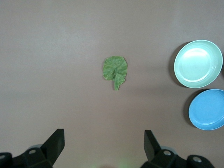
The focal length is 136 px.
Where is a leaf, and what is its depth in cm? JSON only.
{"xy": [115, 71], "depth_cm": 58.9}
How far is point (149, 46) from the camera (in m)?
0.565
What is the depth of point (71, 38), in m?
0.563
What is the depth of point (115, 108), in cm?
62.8
